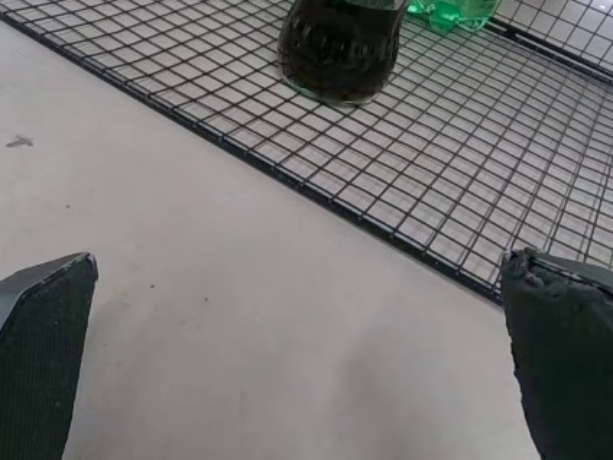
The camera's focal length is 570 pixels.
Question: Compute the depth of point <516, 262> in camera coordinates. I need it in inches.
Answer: I'd estimate 3.9 inches.

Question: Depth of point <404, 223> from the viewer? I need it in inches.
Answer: Somewhere near 8.3 inches.

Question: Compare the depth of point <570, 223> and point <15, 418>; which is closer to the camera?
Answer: The closer one is point <15, 418>.

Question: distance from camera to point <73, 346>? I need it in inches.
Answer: 3.4 inches from the camera.

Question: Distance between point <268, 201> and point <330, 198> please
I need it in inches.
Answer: They're about 1.0 inches apart.

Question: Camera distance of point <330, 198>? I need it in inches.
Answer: Somewhere near 8.2 inches.

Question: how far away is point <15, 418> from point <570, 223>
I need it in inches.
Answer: Straight line: 9.1 inches.

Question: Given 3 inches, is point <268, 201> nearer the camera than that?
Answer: no

